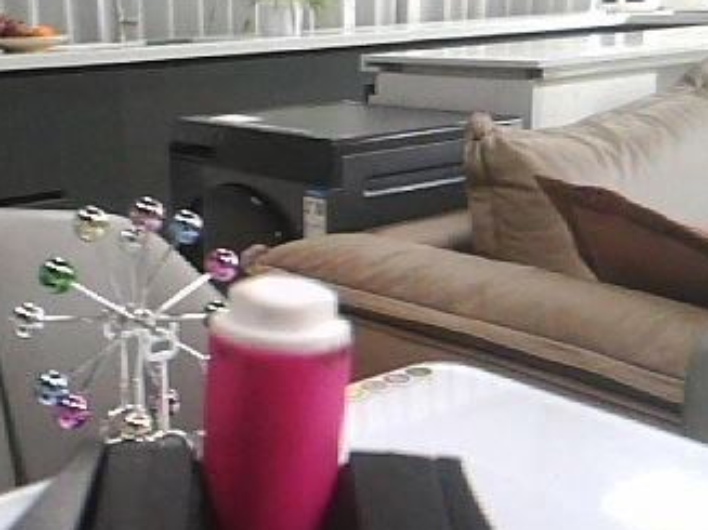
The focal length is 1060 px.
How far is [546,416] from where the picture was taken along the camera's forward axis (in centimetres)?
88.5

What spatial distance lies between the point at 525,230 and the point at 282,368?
1.683 m

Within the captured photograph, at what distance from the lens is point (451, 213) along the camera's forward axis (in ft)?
6.882

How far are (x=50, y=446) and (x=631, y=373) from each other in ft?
2.353

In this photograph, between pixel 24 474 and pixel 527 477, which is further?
pixel 24 474

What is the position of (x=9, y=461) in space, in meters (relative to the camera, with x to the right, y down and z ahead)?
(-0.303, 0.173, 0.912)

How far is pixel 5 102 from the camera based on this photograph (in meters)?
3.159

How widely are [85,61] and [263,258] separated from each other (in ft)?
5.751

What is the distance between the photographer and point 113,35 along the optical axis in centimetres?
379.8

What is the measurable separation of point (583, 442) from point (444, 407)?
120 millimetres

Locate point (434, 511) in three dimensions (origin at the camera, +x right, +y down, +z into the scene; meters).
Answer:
(0.007, 0.023, 0.099)

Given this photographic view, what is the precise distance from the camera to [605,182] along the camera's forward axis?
1852mm

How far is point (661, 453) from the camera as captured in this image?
816 millimetres

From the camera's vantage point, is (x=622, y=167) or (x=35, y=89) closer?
(x=622, y=167)

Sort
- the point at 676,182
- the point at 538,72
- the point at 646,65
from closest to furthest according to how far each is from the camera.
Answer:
the point at 676,182 < the point at 538,72 < the point at 646,65

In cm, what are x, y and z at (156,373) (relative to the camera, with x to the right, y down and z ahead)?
(-13.4, 7.4, 71.4)

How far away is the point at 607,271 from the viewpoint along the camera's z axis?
1530 millimetres

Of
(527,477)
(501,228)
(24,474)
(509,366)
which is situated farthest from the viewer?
(501,228)

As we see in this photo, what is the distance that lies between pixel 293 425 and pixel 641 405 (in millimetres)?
1253

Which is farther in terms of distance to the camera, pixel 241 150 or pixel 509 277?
pixel 241 150

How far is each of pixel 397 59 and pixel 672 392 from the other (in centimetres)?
143.7

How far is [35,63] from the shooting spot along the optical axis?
3.175m

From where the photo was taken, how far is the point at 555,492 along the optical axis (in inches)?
29.67
